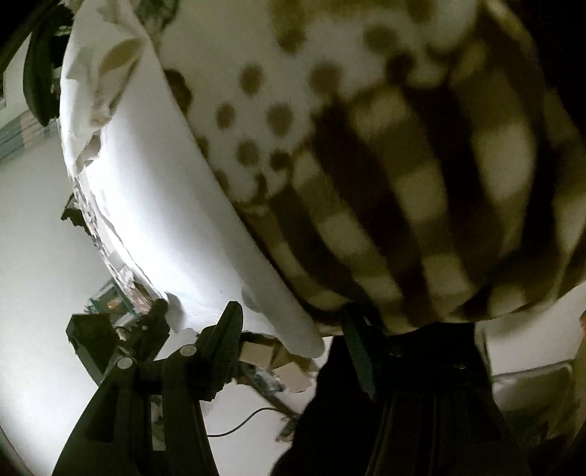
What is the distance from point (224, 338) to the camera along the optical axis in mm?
89

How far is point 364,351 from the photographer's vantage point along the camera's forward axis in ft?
0.253

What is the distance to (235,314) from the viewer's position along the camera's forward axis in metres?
0.106

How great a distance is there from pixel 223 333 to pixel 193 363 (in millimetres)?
22

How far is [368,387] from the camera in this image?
6.5 cm

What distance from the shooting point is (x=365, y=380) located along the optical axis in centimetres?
6.9

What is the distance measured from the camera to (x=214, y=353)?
79 mm

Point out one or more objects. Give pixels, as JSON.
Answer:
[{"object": "dark garment", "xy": [40, 73]}]

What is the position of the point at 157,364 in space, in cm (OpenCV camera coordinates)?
(-5.3, 4.7, 6.9)

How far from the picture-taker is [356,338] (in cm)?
8.6

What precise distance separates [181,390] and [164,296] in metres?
0.192

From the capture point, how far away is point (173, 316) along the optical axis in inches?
9.00

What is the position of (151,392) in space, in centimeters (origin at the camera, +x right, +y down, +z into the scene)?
(-5.4, 5.6, 6.1)
